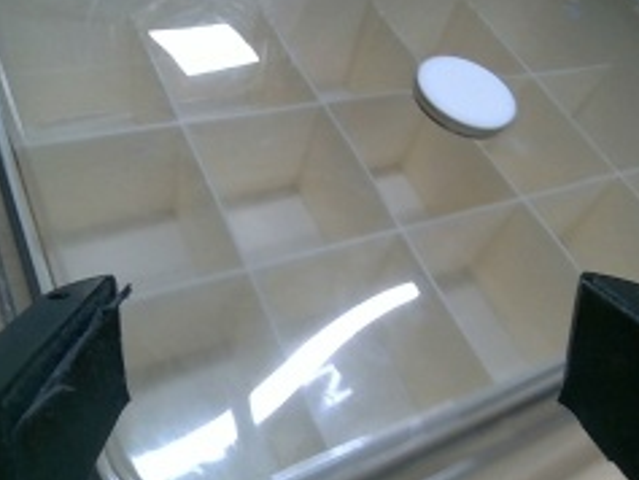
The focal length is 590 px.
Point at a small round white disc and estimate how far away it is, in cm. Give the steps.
Pixel: (465, 98)
Edges: (419, 74), (511, 120)
Span in pixels = √((511 − 419)² + (120 − 74)²) = 103 px
Physical span ≈ 3.3 cm
Distance from the camera = focal length × physical span ÷ span in pixels = 590 × 3.3 ÷ 103 = 18.9 cm
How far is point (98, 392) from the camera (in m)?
0.08
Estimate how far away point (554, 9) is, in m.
0.31
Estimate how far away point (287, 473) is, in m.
0.12
